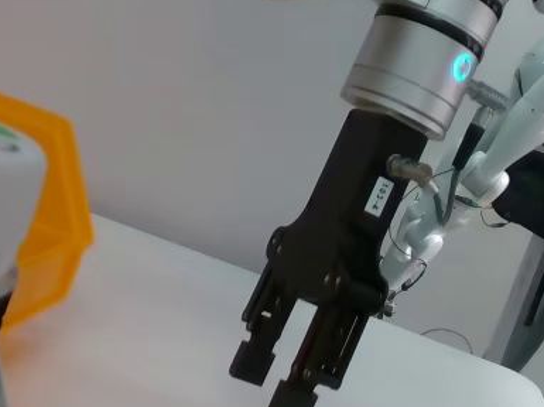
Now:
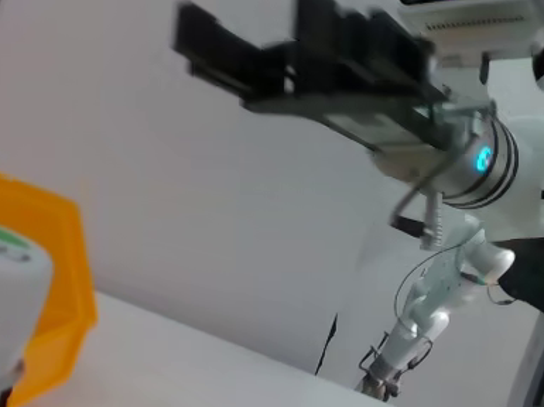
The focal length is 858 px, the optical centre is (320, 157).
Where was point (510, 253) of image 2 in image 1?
[505, 176]
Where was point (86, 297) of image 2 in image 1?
[82, 215]
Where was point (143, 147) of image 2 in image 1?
[135, 66]
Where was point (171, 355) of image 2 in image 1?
[169, 276]
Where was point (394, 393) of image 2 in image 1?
[389, 313]
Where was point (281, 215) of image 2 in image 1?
[279, 136]
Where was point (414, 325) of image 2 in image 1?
[409, 248]
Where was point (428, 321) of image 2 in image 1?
[423, 244]
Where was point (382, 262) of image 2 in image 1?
hidden
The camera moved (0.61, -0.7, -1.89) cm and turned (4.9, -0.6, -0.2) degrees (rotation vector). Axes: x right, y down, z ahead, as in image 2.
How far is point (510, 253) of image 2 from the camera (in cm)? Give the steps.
Same point in image 1: (505, 176)
Lens distortion: small
With the camera's turn undone = (505, 176) rotated by (-4.9, 0.6, 0.2) degrees = (515, 251)
Shift in x = 515 - 510 = 5 px, too small to triangulate
Depth ~ 187.7 cm
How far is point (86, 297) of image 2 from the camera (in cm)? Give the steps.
Same point in image 1: (82, 215)
Lens distortion: small
With the camera's turn undone = (82, 215) rotated by (-4.9, 0.6, 0.2) degrees = (89, 288)
Shift in y = 288 - 297 = -9 px, too small to triangulate
Depth ~ 51.0 cm
